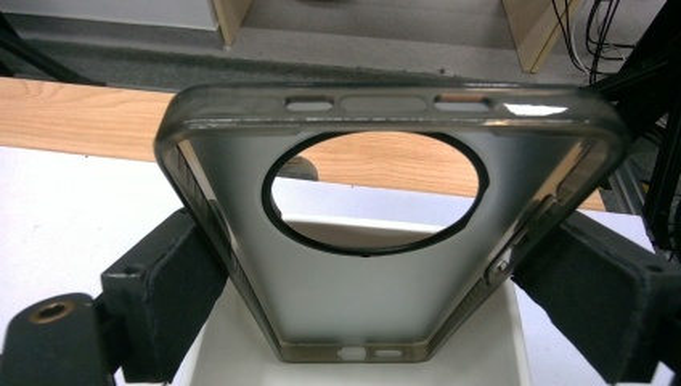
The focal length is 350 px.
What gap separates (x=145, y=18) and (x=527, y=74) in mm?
1471

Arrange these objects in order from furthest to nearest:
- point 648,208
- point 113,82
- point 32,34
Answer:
point 32,34 > point 113,82 > point 648,208

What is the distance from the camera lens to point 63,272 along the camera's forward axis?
8.26 inches

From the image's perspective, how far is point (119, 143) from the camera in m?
0.287

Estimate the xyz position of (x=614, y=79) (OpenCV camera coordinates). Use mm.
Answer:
(770, -316, 971)

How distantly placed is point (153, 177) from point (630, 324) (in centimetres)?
26.7

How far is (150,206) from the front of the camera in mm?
237

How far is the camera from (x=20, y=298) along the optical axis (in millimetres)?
201

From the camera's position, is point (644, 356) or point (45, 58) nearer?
point (644, 356)

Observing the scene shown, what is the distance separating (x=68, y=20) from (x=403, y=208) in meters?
1.833

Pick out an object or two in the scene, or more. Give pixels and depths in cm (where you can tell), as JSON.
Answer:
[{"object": "translucent grey phone case", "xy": [378, 309]}, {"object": "long white tray", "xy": [241, 362], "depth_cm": 13.6}]

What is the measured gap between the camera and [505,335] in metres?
0.095

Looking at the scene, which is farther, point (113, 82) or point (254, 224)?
point (113, 82)

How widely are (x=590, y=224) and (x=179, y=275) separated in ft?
0.294

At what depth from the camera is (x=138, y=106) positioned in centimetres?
31.5

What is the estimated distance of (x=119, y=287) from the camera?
0.201 ft

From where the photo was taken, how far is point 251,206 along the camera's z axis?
68 mm

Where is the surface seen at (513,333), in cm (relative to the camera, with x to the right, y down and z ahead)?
(4.6, 3.7, 9.2)
